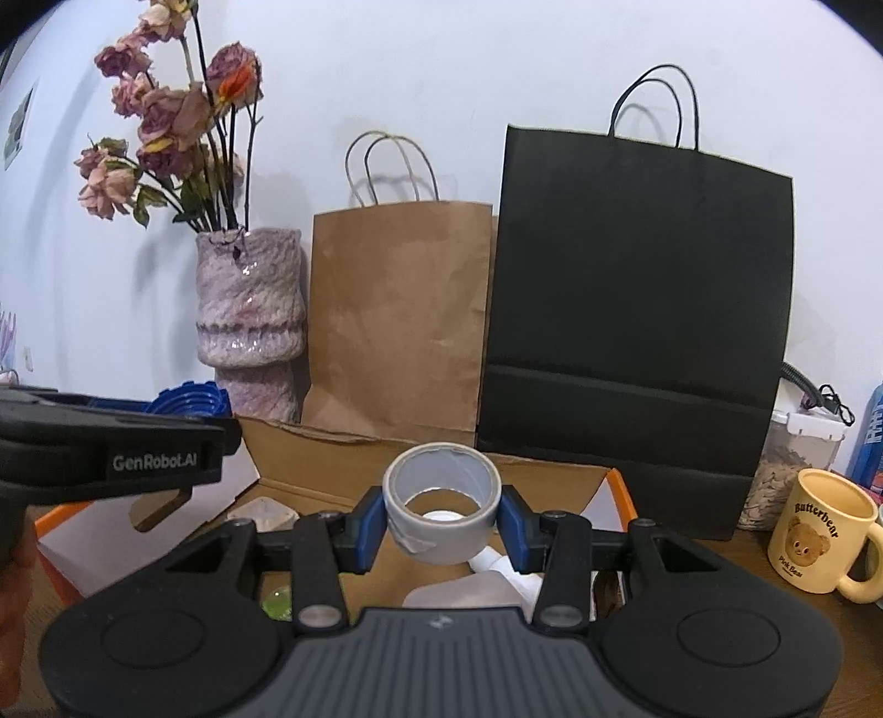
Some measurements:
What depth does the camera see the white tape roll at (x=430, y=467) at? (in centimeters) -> The white tape roll at (x=430, y=467) sits about 16.1 cm away.
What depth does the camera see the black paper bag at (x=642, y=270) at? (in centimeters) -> About 28.1 cm from the camera.
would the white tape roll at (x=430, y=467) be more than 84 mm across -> No.
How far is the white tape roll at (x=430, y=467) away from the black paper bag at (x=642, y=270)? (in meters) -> approx 0.237 m
